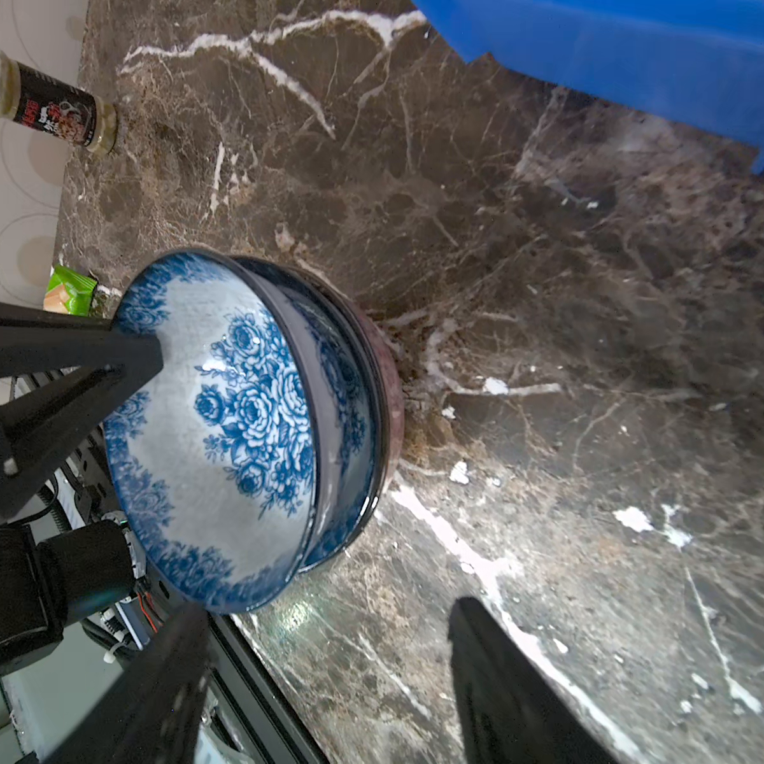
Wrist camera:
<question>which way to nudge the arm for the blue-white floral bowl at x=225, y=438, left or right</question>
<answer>left</answer>
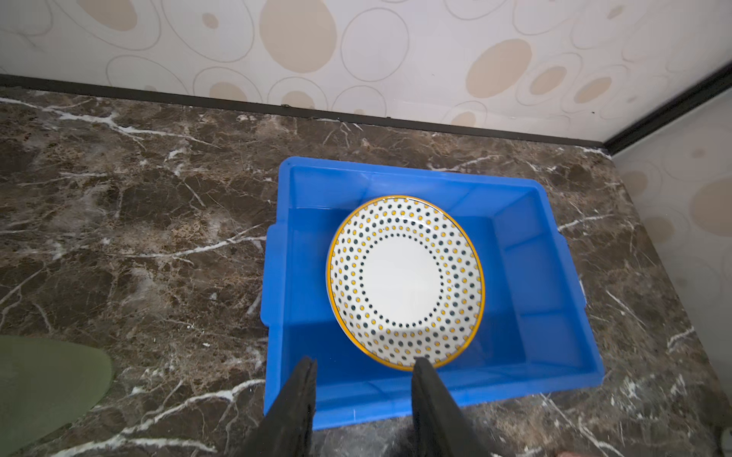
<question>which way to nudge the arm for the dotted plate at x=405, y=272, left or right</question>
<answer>right</answer>
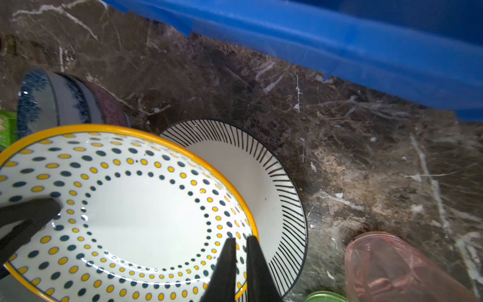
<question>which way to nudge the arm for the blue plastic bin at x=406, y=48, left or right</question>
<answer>right</answer>
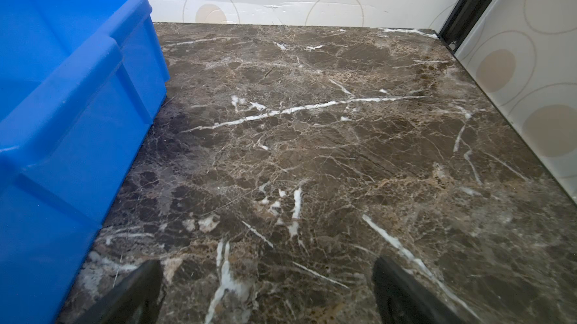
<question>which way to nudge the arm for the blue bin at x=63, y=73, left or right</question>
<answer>left</answer>
